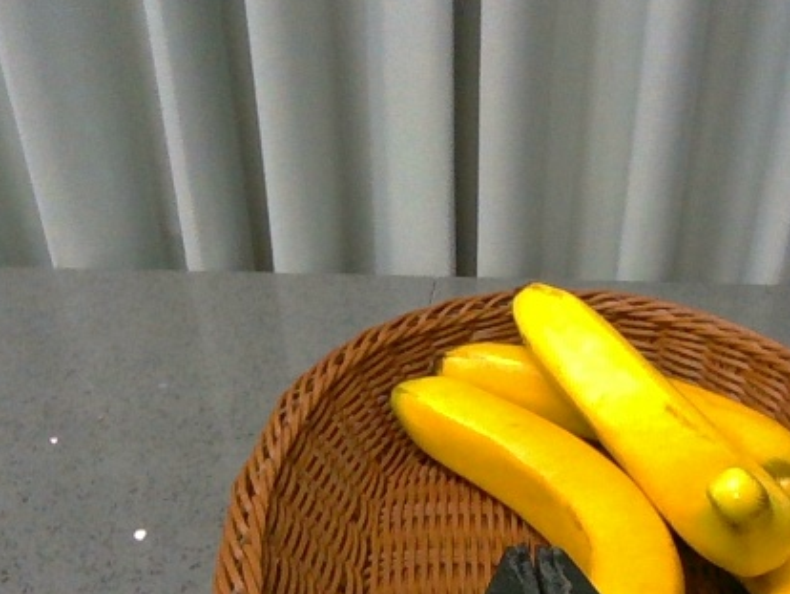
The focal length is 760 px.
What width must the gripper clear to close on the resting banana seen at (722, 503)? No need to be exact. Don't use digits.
Four centimetres.
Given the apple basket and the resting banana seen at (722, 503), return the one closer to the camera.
The resting banana.
